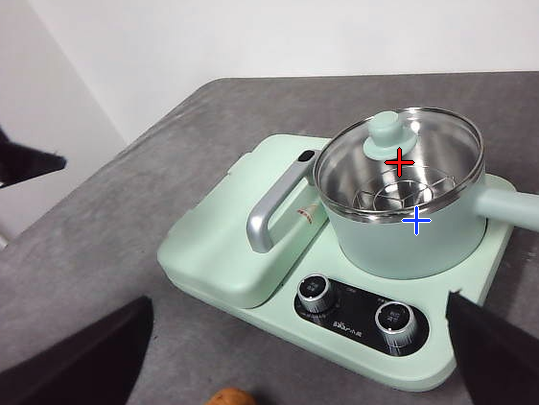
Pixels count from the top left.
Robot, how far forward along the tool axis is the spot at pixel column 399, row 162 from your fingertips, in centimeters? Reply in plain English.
28.0 cm forward.
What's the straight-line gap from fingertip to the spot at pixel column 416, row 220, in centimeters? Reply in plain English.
The spot at pixel column 416, row 220 is 25.5 cm away.
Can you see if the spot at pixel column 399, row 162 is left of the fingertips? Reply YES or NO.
NO.
